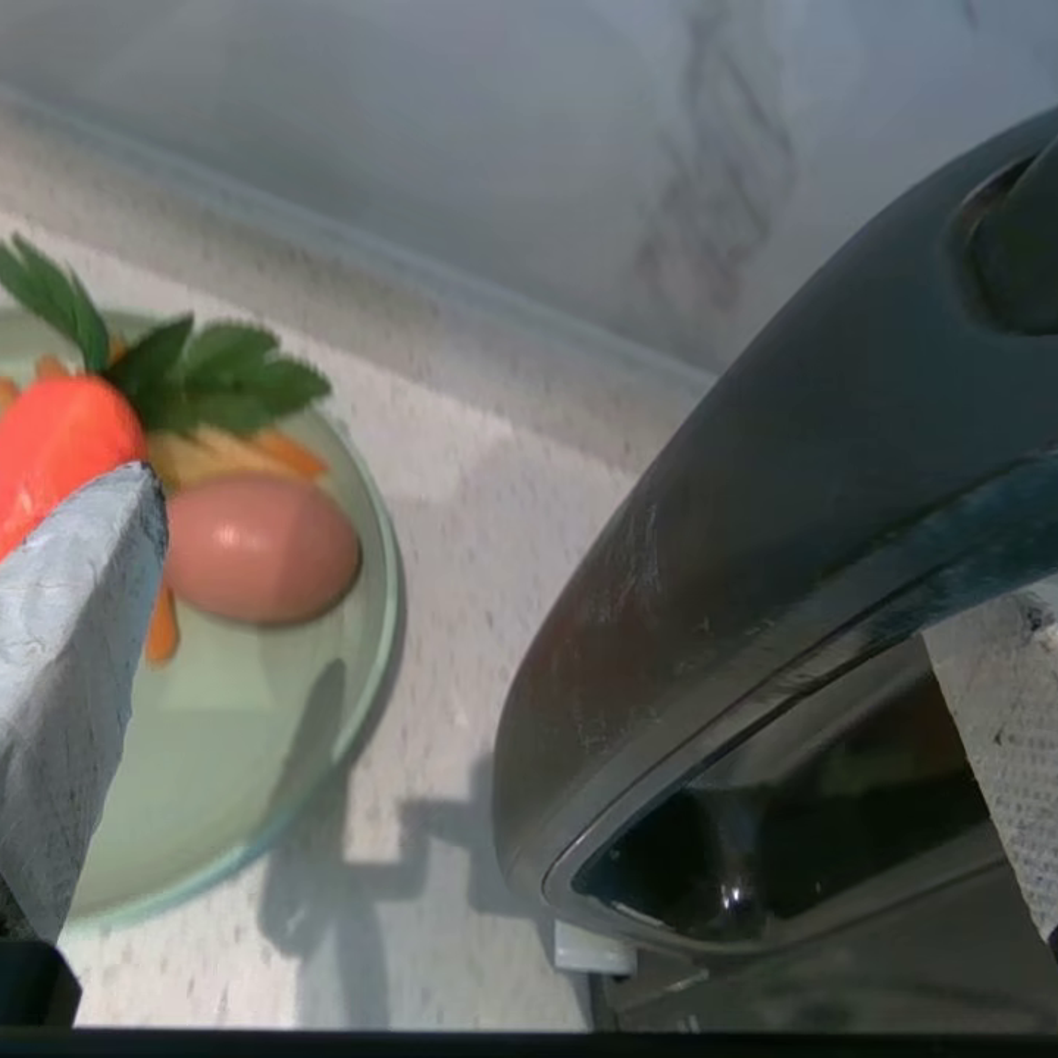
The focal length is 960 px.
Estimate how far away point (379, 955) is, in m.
0.24
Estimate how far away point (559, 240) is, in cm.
32.6
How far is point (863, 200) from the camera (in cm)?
27.9
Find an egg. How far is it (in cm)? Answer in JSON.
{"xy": [265, 545], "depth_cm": 26.6}
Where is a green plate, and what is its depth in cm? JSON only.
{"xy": [252, 710], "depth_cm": 27.5}
